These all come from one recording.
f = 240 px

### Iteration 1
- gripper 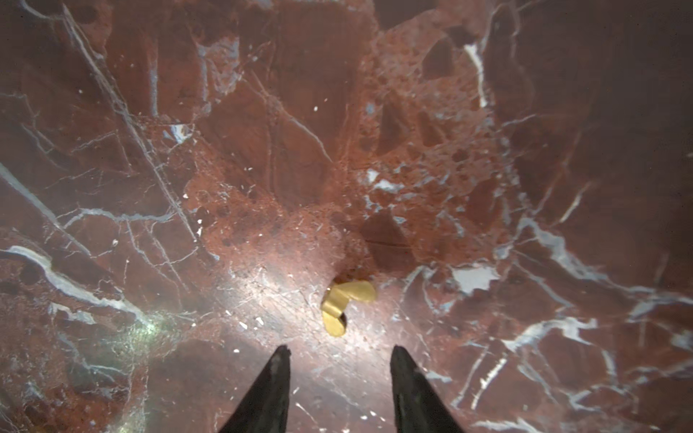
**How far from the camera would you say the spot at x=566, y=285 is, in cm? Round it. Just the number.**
12


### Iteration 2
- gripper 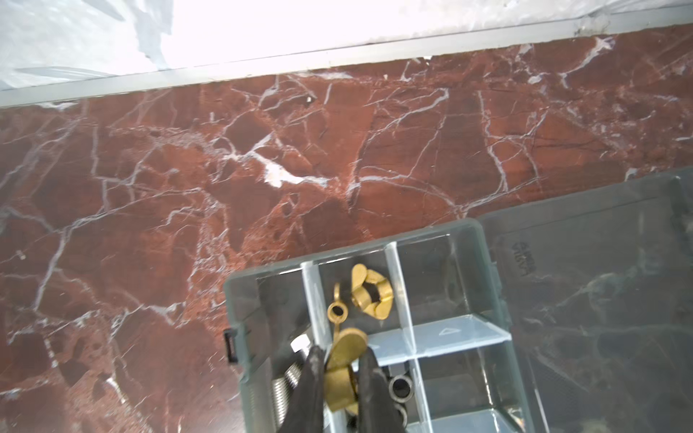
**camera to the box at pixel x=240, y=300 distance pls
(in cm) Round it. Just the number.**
20

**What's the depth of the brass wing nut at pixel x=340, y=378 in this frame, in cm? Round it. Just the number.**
9


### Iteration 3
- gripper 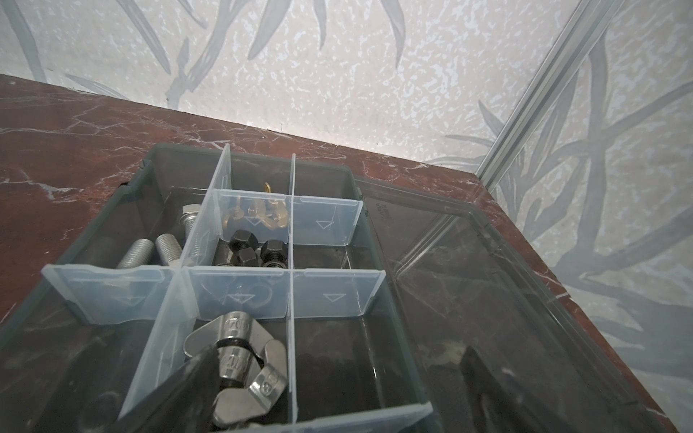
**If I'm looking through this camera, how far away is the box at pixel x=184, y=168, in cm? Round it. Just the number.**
25

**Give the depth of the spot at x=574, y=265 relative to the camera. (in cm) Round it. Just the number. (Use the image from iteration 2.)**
21

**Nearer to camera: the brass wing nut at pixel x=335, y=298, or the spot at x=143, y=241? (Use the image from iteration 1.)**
brass wing nut at pixel x=335, y=298

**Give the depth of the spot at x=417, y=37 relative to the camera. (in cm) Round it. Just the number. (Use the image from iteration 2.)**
25

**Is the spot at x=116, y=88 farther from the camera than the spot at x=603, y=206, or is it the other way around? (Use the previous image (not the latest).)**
spot at x=116, y=88

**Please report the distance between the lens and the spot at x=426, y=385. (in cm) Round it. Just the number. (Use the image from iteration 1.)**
7

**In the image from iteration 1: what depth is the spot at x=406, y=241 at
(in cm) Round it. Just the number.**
13

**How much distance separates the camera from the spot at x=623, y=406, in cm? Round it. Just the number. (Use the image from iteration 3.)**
19

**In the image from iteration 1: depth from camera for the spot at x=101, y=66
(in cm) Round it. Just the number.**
14

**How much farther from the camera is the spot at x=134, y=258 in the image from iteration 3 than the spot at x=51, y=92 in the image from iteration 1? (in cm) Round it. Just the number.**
3

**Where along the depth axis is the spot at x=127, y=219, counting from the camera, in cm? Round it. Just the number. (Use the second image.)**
25

